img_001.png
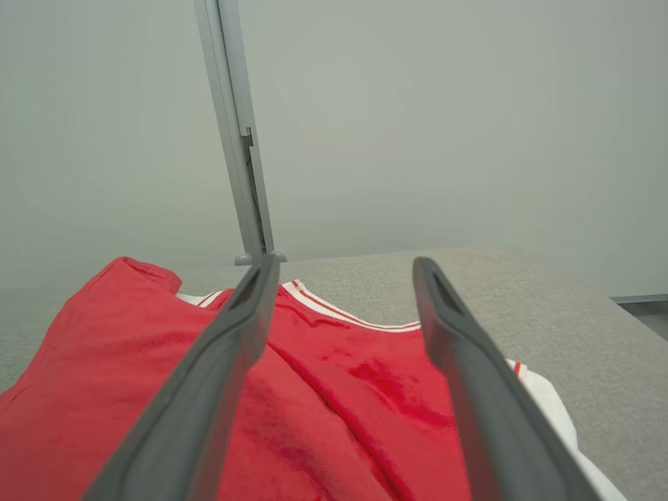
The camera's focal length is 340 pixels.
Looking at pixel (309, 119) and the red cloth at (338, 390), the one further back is pixel (309, 119).
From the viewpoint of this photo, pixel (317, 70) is 23 inches away.
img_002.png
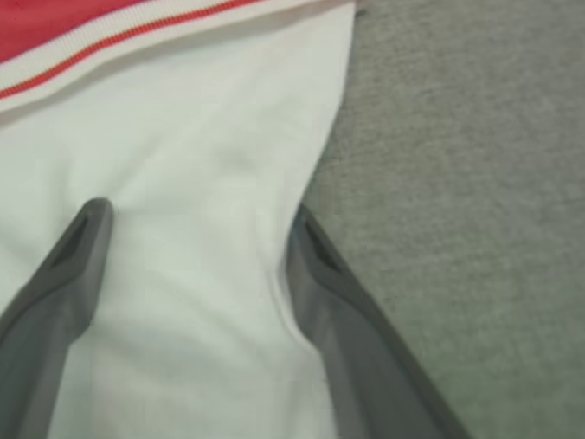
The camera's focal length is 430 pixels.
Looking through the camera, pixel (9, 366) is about 2 inches away.
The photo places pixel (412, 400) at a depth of 3 inches.
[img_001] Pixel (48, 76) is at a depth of 23 inches.
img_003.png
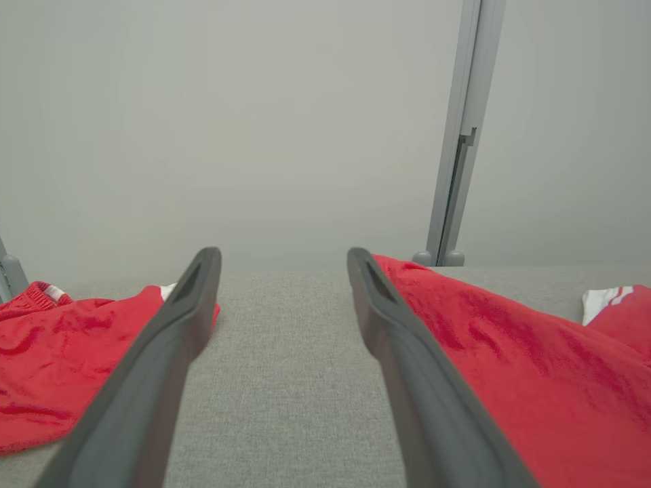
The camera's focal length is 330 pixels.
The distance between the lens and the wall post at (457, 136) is 26 inches.
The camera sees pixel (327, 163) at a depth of 26 inches.
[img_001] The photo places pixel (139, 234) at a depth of 28 inches.
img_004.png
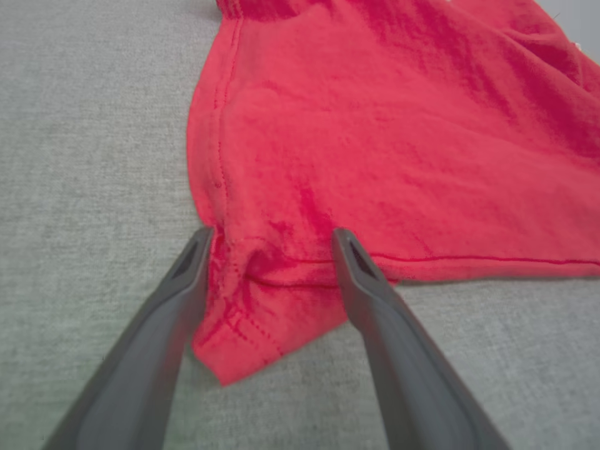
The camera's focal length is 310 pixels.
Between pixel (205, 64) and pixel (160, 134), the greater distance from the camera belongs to pixel (205, 64).
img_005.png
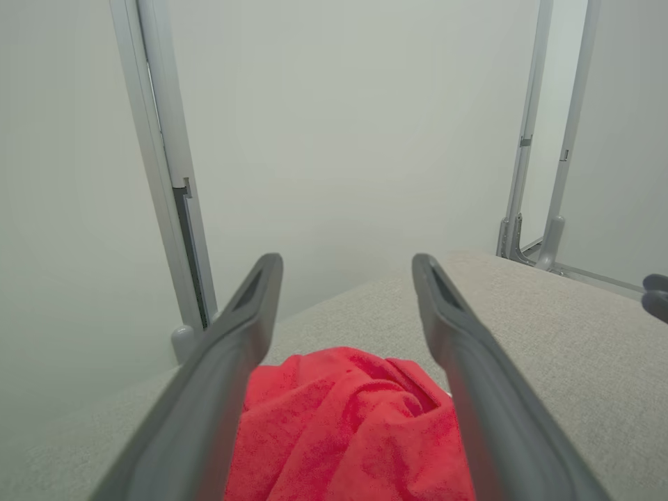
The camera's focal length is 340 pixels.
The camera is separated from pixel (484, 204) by 42 inches.
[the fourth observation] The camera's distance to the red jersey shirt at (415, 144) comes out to 6 inches.
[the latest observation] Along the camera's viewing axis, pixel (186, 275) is 24 inches out.
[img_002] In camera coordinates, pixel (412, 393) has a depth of 3 inches.
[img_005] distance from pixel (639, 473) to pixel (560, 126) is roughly 45 inches
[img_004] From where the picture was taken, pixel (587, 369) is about 4 inches away.
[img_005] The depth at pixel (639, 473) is 9 inches.
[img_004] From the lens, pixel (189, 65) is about 6 inches away.
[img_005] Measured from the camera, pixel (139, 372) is 24 inches away.
